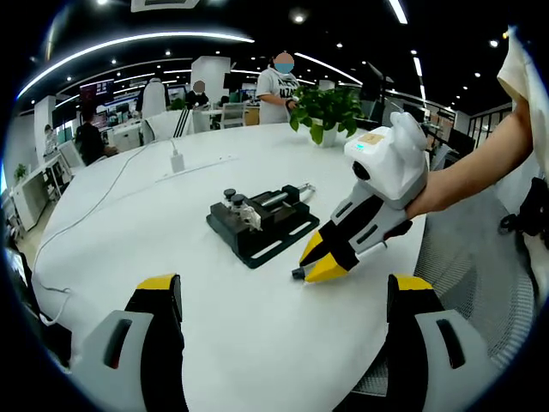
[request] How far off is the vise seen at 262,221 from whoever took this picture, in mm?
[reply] about 244 millimeters
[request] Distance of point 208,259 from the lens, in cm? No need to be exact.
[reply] about 23 centimeters
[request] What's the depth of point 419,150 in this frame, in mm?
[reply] about 113 millimeters
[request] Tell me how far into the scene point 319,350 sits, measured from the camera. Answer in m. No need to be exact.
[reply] about 0.13 meters
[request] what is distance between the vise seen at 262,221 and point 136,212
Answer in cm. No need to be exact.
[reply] about 28 centimeters
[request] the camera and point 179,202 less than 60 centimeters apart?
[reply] yep
